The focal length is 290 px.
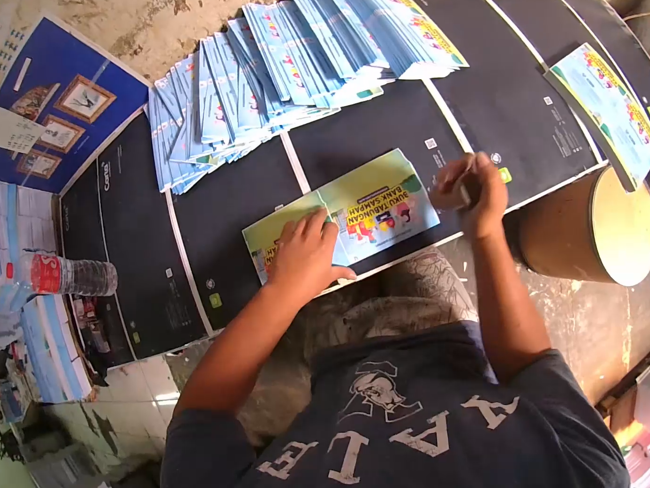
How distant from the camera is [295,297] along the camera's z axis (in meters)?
0.373

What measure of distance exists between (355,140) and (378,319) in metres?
0.313

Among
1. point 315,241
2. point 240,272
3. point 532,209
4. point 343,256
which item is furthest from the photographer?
point 532,209

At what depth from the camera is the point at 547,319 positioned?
3.305 feet

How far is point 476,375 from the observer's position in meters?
0.299

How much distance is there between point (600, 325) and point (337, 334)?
1475 millimetres

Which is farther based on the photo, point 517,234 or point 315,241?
point 517,234

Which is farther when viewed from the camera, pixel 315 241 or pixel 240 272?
pixel 240 272

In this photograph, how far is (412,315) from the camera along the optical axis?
0.462 m

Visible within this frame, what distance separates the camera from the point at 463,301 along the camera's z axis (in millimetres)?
459

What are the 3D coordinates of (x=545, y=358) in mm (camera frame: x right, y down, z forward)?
(263, 140, 253)

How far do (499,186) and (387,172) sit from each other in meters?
0.205

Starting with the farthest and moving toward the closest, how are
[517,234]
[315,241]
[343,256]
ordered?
[517,234]
[343,256]
[315,241]

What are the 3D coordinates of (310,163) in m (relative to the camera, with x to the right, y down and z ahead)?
(-0.027, -0.140, 0.493)

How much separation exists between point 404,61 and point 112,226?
2.528 ft

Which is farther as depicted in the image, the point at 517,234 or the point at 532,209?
the point at 517,234

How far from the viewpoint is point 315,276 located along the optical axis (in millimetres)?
392

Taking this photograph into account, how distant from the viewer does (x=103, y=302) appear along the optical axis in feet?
1.996

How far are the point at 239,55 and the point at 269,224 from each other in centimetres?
35.8

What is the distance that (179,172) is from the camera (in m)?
0.500

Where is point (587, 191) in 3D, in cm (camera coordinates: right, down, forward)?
(73.9, -14.9, 56.0)

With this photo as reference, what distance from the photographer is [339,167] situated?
0.481m

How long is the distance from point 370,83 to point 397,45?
0.091 metres
